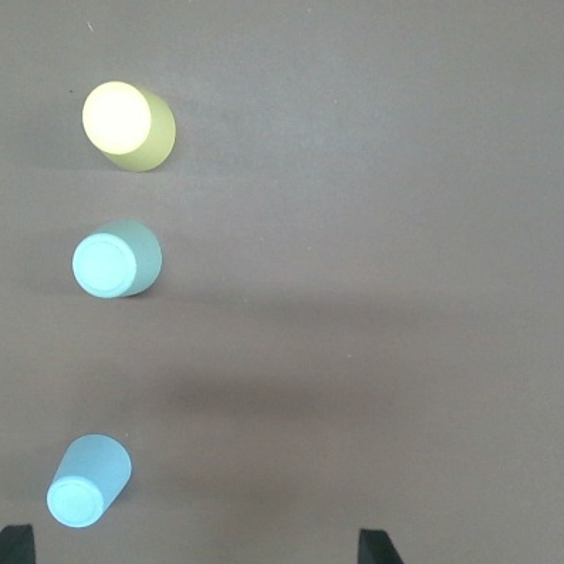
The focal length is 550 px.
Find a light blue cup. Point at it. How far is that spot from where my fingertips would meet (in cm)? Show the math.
Where the fingertips would meet: pixel (201, 541), depth: about 16.4 cm
Light blue cup: pixel (94, 470), depth: about 54.1 cm
Forward = object depth - fingertip depth = 54.1 - 16.4 = 37.7 cm
Right of the fingertips: about -13.1 cm
Down from the fingertips: about 6.8 cm
Distance = sqrt(forward^2 + right^2 + down^2) = sqrt(37.7^2 + (-13.1)^2 + 6.8^2) = 40.5 cm
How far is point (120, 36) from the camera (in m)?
0.507
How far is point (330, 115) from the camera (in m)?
0.520
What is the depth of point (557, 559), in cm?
63.1
